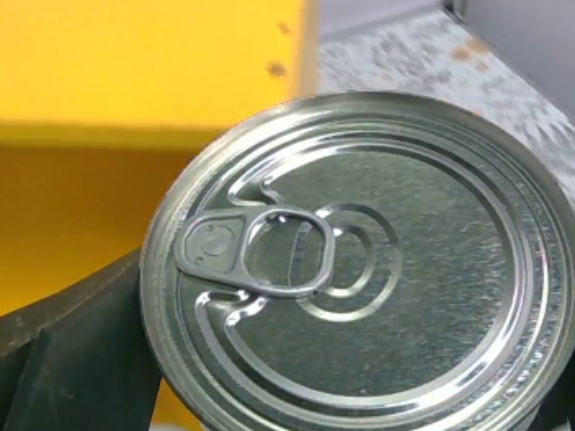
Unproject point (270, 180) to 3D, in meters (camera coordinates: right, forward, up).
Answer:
(-0.003, 0.126, 0.007)

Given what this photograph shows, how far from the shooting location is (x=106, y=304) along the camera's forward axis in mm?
112

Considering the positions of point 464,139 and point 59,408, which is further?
point 464,139

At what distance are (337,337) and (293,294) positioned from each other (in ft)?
0.03

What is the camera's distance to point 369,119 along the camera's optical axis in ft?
0.43

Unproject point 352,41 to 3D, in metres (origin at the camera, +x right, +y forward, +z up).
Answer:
(0.090, 0.871, 0.243)

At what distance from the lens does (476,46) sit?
2.819 ft

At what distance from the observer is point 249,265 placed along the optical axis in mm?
115

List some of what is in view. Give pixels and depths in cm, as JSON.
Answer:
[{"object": "wide steel pull-tab can", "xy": [363, 266], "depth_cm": 11.3}]

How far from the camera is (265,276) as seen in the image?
0.11m

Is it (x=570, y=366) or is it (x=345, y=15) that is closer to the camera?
(x=570, y=366)

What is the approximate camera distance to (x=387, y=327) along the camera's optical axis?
0.346ft

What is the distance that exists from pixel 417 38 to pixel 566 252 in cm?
81.9

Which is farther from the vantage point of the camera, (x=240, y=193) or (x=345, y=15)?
(x=345, y=15)

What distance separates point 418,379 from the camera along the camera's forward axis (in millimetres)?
100

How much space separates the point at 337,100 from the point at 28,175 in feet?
1.20

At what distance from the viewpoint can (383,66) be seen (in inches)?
32.78

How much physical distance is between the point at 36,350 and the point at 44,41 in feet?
0.75
